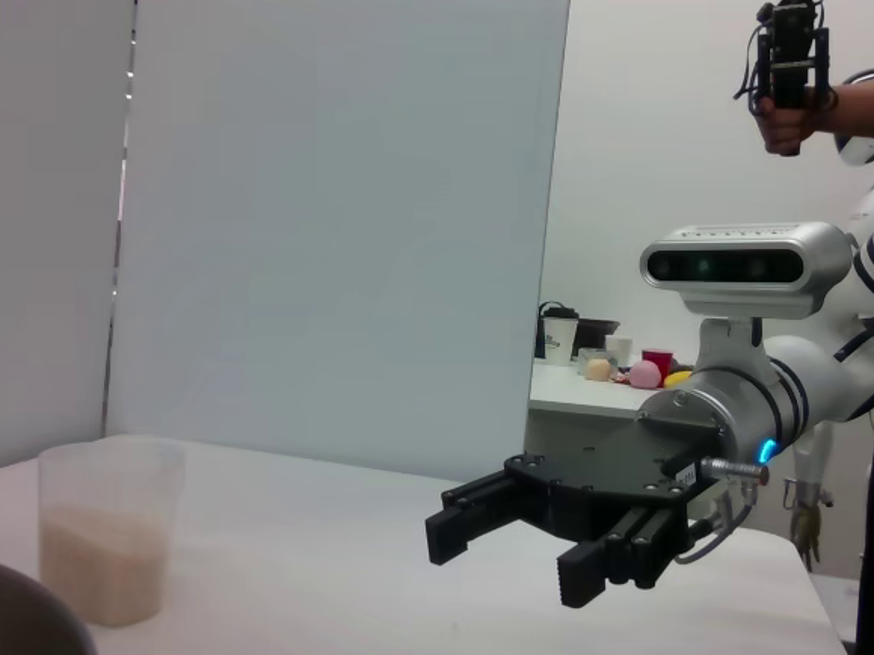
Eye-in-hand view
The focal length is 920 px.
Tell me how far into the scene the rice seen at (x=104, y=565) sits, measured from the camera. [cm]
Around 45.7 centimeters.
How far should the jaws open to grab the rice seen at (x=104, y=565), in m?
0.060 meters, roughly.
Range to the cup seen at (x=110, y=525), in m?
I'd say 0.458 meters.
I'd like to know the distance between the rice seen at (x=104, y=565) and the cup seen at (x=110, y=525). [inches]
Approximately 0.7 inches.
